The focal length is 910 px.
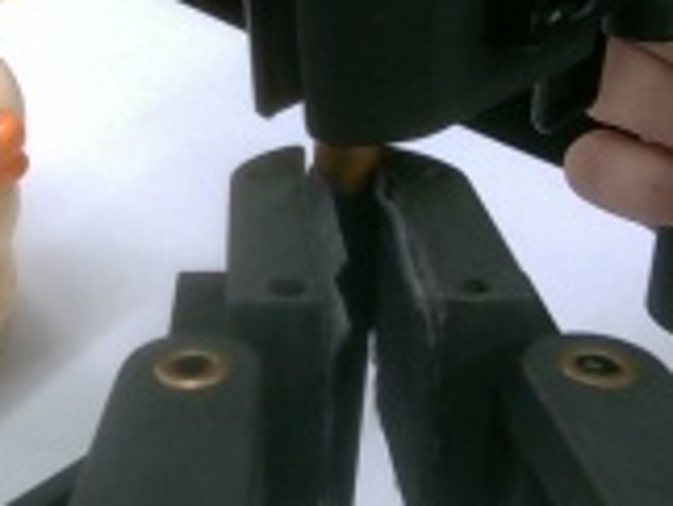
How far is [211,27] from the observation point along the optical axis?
0.57 meters

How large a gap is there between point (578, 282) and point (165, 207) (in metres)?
0.19

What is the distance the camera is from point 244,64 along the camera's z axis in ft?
1.76

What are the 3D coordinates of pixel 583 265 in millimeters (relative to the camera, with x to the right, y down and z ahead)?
(115, 5, 444)

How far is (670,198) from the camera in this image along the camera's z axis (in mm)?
183

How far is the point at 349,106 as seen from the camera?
9.4cm

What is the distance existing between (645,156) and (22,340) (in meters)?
0.22

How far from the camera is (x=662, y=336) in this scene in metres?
0.41

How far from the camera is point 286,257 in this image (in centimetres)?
7.5

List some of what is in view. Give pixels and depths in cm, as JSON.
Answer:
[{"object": "small orange knob", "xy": [6, 148], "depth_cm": 25.5}]

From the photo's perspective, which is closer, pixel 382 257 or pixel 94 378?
pixel 382 257

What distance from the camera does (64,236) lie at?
14.50 inches

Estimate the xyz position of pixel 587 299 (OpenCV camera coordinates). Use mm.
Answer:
(111, 19, 423)

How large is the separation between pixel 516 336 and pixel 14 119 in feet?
0.73

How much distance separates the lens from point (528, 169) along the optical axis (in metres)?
0.51

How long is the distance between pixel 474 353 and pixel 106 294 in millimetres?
296
